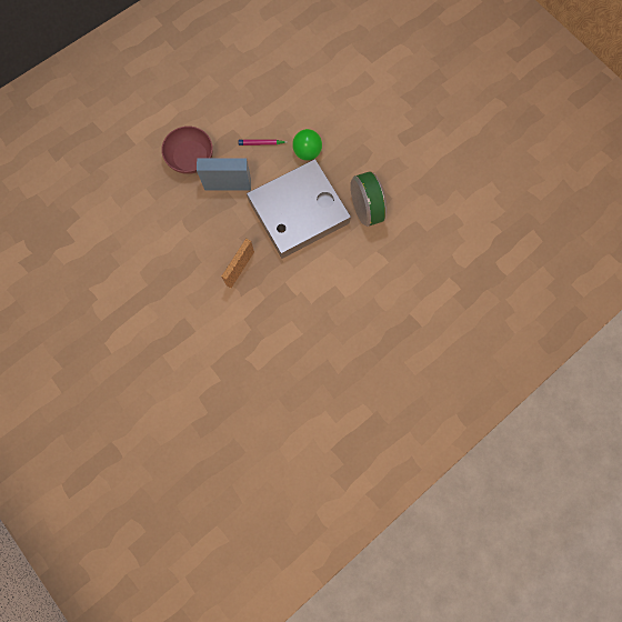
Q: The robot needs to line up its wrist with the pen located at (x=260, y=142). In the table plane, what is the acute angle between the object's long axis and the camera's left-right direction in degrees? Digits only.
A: 1
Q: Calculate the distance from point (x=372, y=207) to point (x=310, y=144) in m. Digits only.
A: 0.16
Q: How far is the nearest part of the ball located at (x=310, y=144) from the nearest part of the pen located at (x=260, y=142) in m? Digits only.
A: 0.02
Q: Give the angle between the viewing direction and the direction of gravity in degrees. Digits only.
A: 12
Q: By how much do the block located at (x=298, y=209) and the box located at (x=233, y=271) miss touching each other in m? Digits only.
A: 0.03
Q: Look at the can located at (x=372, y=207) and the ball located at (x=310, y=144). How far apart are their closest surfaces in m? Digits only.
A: 0.08
